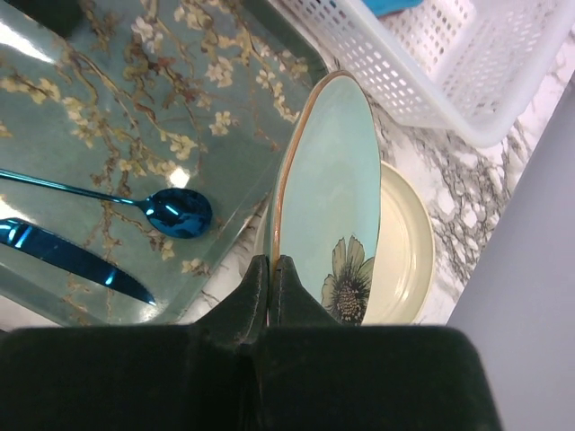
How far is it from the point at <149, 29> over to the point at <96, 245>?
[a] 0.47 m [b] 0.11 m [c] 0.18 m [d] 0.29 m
[c] 0.18 m
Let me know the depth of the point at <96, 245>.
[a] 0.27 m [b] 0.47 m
[a] 0.27 m
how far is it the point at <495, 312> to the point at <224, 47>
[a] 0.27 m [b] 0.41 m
[b] 0.41 m
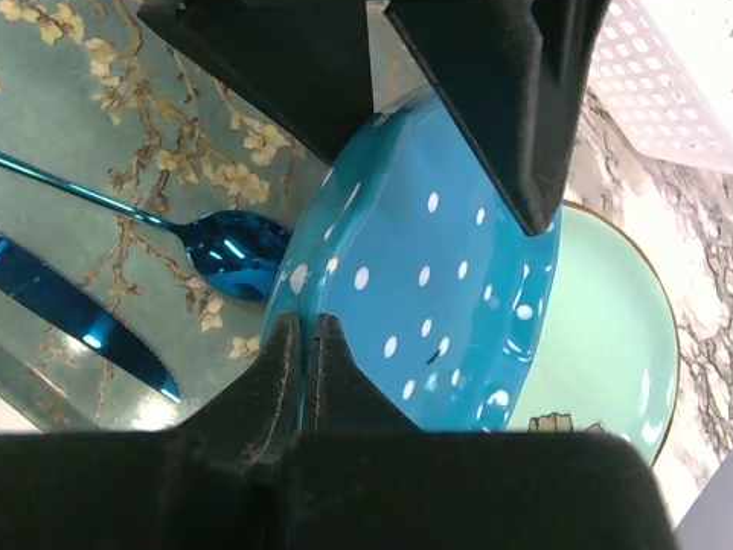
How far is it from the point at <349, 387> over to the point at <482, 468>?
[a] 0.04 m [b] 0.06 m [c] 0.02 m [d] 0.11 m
[b] 0.06 m
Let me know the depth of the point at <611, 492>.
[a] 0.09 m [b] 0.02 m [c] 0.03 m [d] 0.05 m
[c] 0.03 m
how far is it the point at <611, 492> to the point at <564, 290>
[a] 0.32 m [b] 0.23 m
[a] 0.32 m
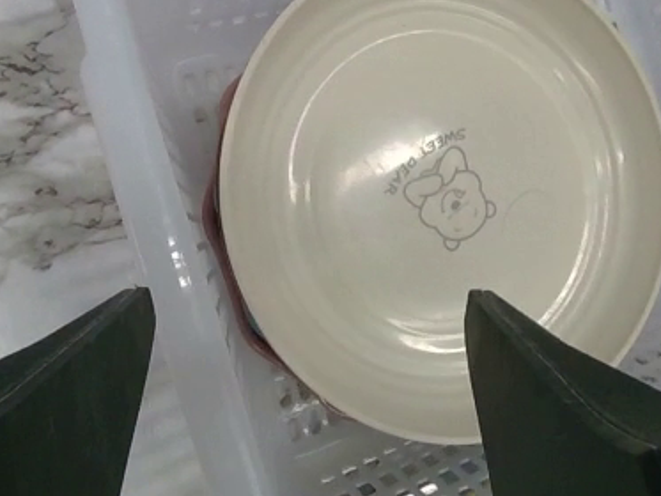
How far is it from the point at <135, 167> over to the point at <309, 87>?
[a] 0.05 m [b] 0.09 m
[b] 0.09 m
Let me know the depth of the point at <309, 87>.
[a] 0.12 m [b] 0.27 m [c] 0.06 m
[b] 0.27 m
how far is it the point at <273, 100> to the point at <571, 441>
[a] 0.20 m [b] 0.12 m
[a] 0.20 m
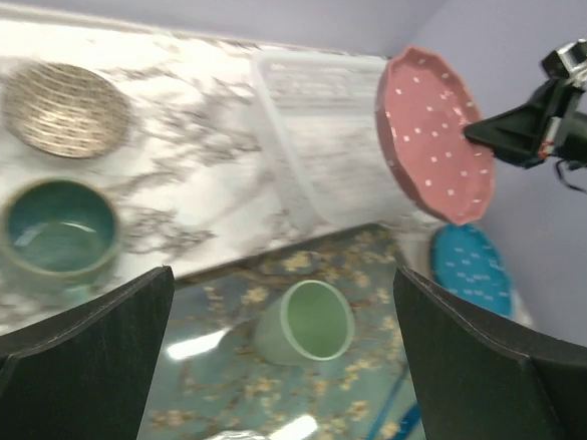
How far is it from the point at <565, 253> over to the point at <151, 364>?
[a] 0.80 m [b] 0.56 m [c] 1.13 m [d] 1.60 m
[a] 0.80 m
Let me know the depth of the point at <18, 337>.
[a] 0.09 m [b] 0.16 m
[a] 0.09 m
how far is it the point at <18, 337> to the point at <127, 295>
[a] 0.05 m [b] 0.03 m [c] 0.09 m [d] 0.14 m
[b] 0.03 m
